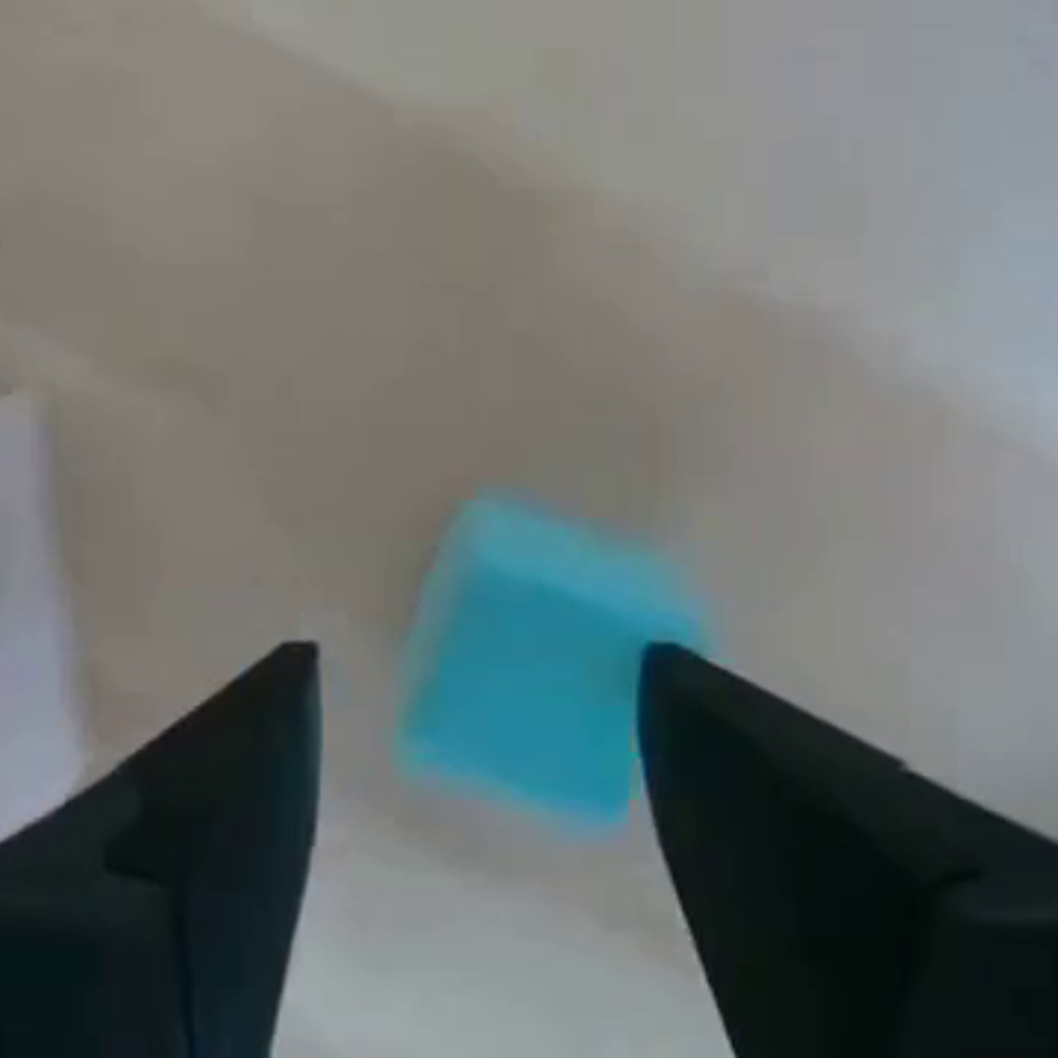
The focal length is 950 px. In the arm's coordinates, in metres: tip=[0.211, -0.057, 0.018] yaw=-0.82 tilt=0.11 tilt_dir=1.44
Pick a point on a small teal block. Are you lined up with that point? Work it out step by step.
Small teal block: at (553, 598)
Spot straight below the gripper: (484, 659)
Error right in the picture ≈ 0.008 m
Error up in the picture ≈ 0.008 m
Picture right, in the arm's axes = (cos(yaw), sin(yaw)) = (cos(-0.82), sin(-0.82)) = (0.682, -0.731)
Picture up, in the arm's axes = (-sin(yaw), cos(yaw)) = (0.731, 0.682)
Move = error right · picture right + error up · picture up = 0.008 · (0.682, -0.731) + 0.008 · (0.731, 0.682) = (0.011, 0.000) m
New position = tip + move = (0.211, -0.057) + (0.011, 0.000) = (0.222, -0.057) m
Length of the move = √(0.011² + 0.000²) = 0.011 m
Lined up (within 0.02 m)? 0.011 < 0.02, so yes
